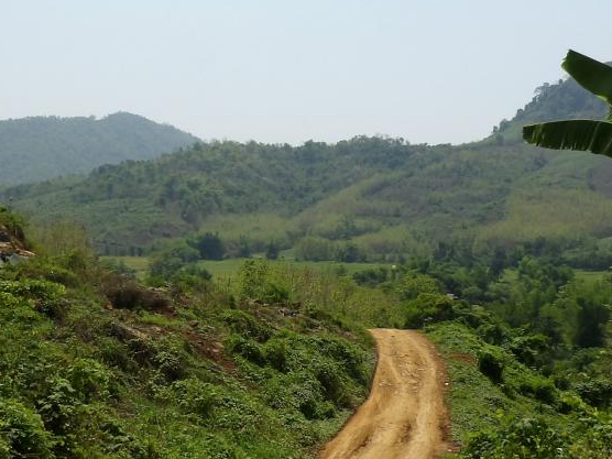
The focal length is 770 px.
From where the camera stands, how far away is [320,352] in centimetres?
2972

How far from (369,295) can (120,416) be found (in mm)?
44556

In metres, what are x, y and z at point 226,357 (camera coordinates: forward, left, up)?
(24.70, 2.63, -4.19)

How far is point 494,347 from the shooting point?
39587 mm

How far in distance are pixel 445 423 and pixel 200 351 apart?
8056mm

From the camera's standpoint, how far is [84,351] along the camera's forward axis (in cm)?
1854

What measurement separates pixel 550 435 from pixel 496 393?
21.1m

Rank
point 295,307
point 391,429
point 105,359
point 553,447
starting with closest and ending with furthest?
1. point 553,447
2. point 105,359
3. point 391,429
4. point 295,307

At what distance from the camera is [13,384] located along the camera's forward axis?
14.2 meters

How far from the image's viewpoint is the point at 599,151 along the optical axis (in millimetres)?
9416

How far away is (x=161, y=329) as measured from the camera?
78.2 ft

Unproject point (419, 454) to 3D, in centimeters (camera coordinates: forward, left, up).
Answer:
(2005, -297, -592)

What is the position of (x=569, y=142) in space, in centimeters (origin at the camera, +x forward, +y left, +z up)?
(980, -322, 105)

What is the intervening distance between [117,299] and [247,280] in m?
20.8

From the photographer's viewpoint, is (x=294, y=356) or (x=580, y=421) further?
(x=294, y=356)

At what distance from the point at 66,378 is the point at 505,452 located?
9377 millimetres

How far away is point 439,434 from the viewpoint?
74.6 ft

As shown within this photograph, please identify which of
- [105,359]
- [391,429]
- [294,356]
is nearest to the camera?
[105,359]

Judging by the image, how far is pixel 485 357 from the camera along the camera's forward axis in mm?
34020

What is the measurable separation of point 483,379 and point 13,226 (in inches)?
923

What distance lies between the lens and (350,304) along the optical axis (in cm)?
5616

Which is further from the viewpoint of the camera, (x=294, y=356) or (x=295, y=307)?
(x=295, y=307)

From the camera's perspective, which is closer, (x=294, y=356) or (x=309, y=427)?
(x=309, y=427)
